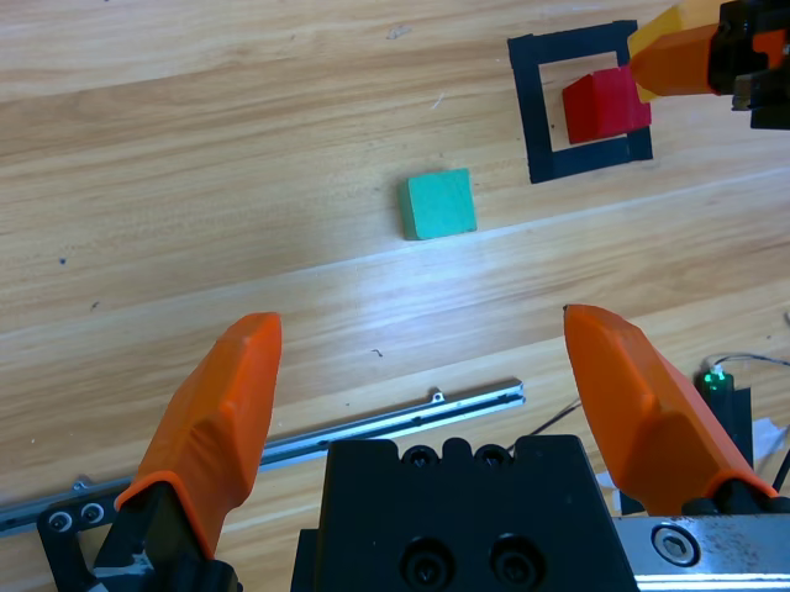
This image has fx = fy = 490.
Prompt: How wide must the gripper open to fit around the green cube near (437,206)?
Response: Around 4.6cm, I'd say.

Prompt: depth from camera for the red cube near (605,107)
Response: Looks like 31.7cm.

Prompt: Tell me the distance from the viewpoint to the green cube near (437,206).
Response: Roughly 30.7cm.

